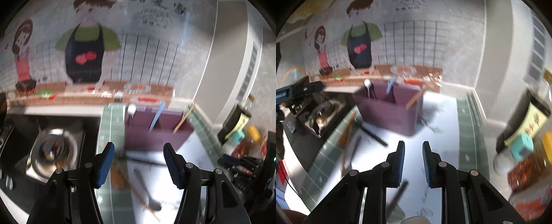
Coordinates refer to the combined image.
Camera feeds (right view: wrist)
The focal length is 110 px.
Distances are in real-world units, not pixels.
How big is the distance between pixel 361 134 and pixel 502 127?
0.428 m

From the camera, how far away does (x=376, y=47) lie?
1.229 feet

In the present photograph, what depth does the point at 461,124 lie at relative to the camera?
31.6 cm

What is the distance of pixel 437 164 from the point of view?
7.6 centimetres

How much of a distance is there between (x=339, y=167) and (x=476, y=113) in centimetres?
43.2

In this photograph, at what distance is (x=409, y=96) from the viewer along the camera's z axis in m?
0.279

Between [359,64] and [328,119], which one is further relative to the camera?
[359,64]

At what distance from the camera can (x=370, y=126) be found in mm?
313

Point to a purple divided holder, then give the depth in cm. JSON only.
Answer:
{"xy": [389, 110], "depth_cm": 23.2}

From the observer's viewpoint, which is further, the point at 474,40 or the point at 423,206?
the point at 474,40

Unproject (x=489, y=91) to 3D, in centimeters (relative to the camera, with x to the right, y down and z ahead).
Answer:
(22.7, -7.8, 25.2)

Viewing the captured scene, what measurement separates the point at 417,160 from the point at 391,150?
7.1 centimetres

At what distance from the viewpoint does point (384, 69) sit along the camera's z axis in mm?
444

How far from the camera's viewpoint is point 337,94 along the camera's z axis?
0.473m

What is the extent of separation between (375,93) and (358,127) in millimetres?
123

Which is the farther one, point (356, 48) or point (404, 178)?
point (356, 48)

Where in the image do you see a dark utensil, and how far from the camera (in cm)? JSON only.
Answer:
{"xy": [396, 197], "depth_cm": 16.6}

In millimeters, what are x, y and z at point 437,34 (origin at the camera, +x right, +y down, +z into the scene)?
(86, -302, 292)

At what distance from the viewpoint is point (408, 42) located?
34.1 centimetres
